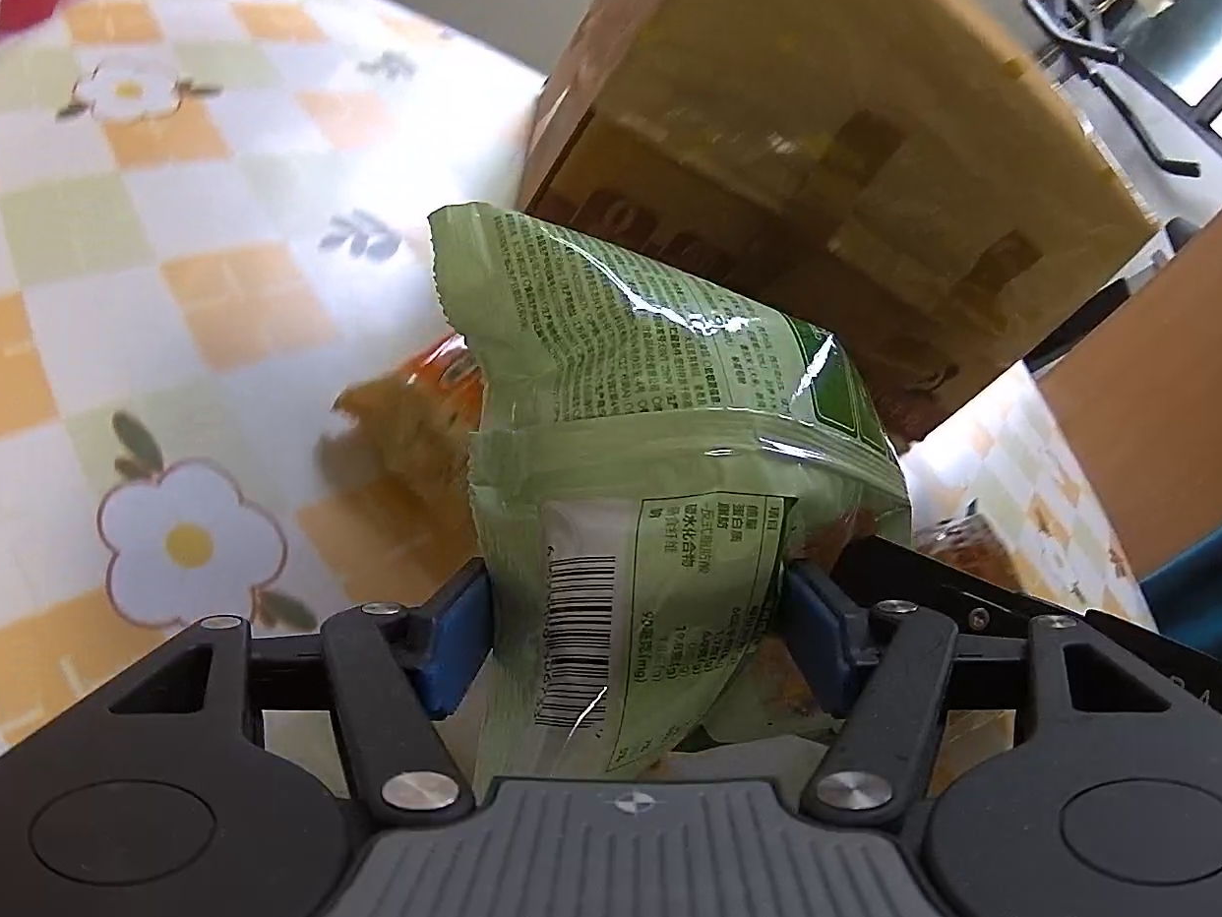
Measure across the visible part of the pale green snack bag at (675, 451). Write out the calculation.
True size: about 8.9 cm
Opposite edges: (660, 264), (699, 730)
Size in pixels = sqrt((699 - 660)^2 + (730 - 264)^2) = 468 px
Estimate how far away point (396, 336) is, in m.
0.240
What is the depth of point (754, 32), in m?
0.251
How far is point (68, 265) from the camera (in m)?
0.174
